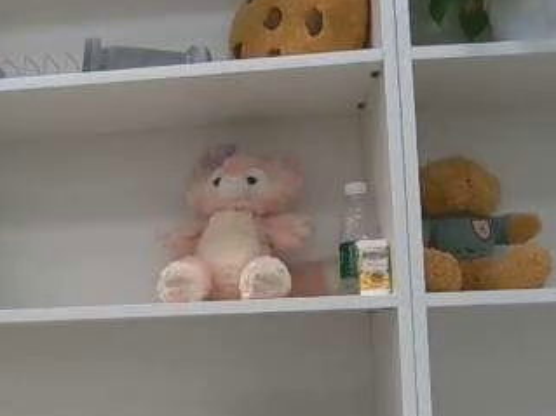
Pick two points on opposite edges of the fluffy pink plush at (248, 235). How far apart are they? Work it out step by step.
Actual size ≈ 18.8 cm
Edges: (190, 221), (300, 248)
Size in the image = sqrt((300 - 190)^2 + (248 - 221)^2) = 113 px
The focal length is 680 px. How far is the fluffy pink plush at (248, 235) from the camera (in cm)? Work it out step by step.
Distance from the camera = focal length * actual size / size in the image = 680 * 18.8 / 113 = 113.1 cm
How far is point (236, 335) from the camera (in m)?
1.195
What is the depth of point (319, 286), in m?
1.119
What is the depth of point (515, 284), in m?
0.965
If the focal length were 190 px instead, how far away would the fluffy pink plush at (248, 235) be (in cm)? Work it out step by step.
Distance from the camera = focal length * actual size / size in the image = 190 * 18.8 / 113 = 31.6 cm
